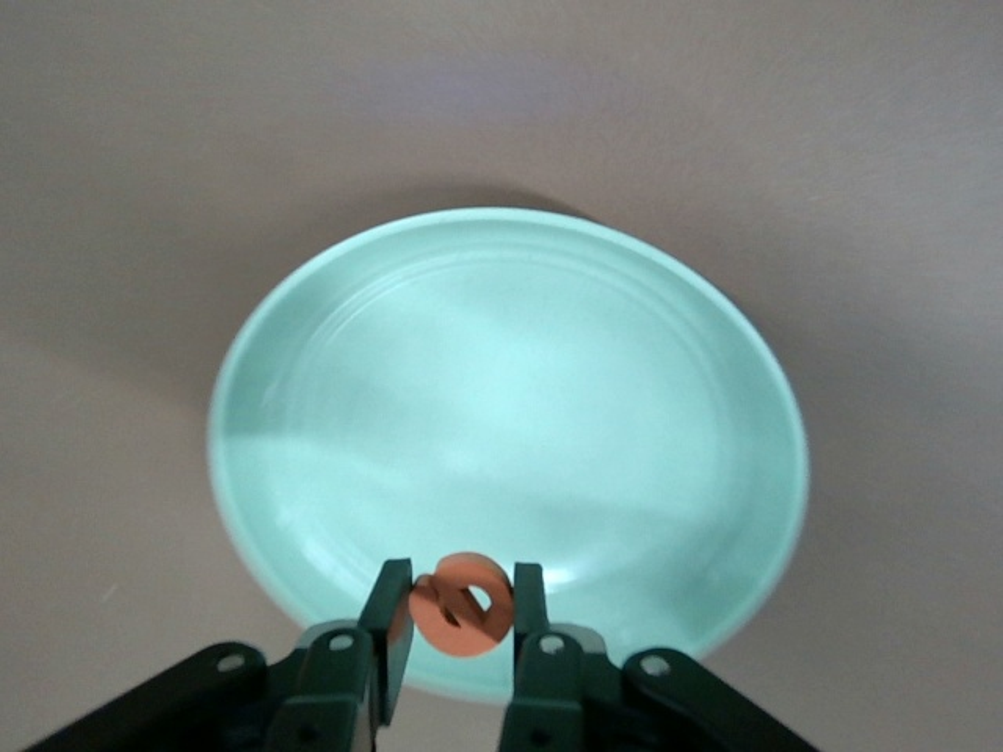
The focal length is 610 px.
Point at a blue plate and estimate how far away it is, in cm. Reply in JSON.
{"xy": [513, 384], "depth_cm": 20.8}
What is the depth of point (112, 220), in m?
0.202
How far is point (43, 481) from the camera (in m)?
0.256
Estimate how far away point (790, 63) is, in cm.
16.4
